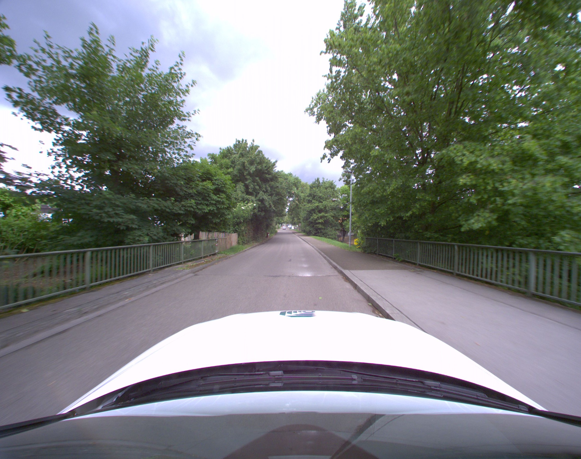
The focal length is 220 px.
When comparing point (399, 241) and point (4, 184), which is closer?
point (4, 184)

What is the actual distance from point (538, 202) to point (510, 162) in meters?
1.28

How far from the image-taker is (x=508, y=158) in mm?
5546

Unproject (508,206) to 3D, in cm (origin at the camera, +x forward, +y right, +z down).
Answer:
(479, 471, -46)

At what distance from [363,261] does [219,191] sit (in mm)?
8771

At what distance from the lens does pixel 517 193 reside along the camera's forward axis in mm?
4655

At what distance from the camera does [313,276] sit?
736 cm

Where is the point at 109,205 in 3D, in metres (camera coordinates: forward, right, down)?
(7.53, -6.39, -0.77)

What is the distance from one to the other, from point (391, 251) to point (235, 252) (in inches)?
376

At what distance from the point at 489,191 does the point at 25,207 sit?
47.4ft

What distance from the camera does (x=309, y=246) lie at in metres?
21.6

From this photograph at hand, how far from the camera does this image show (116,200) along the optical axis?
7.92 m

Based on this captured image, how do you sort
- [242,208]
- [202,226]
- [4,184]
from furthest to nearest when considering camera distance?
[242,208], [202,226], [4,184]

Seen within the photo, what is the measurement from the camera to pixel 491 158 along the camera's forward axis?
560 centimetres

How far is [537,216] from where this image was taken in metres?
5.76

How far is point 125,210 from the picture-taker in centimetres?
849

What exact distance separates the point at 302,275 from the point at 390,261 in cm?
469

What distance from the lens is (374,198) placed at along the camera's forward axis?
9.54 m

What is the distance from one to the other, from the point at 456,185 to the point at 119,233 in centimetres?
1262

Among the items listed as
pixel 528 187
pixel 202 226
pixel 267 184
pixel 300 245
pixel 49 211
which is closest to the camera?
pixel 528 187

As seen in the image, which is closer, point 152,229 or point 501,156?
point 501,156

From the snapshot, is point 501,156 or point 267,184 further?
point 267,184

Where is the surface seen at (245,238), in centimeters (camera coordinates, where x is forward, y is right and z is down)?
(2039, -458, 95)
